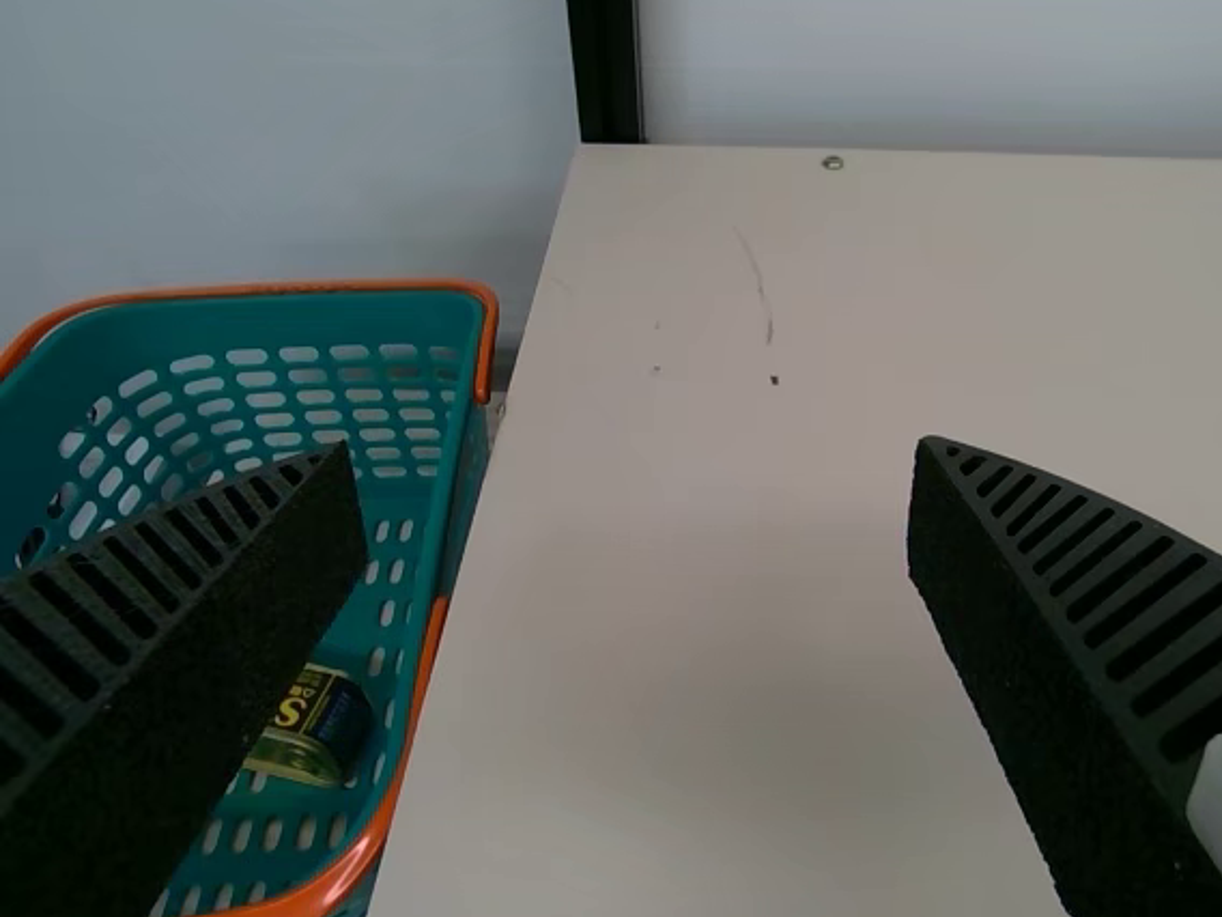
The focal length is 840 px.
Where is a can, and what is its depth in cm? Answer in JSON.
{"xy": [313, 741], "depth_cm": 47.0}
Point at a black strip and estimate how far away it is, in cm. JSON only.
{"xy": [590, 9], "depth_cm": 50.2}
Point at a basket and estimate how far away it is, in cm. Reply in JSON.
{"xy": [140, 401], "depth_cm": 53.9}
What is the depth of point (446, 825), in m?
0.27
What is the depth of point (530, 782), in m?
0.28
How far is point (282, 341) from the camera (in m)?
0.55
